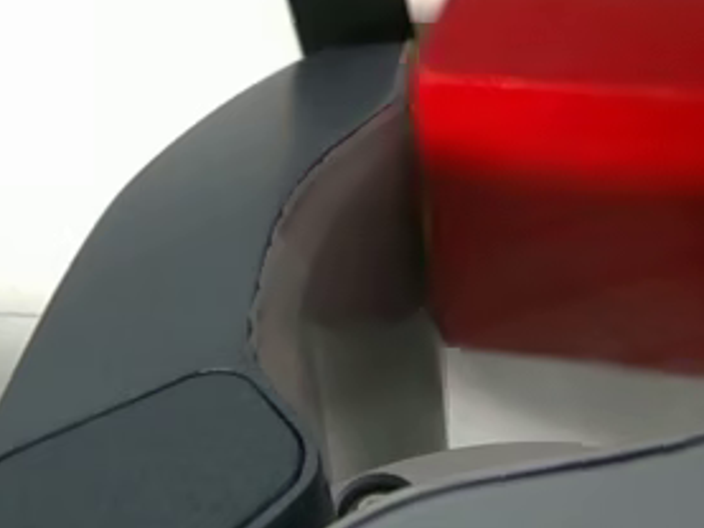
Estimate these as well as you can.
> Check whether the distance from the camera to the red cube at (623, 133) exceeds 4 cm.
yes
> Distance from camera: which is greater, the point at (130, 351) or the point at (646, 310)?
Looks like the point at (646, 310).
> Give me the depth of the point at (611, 115). A rough figure will do.
I'd estimate 9 cm.
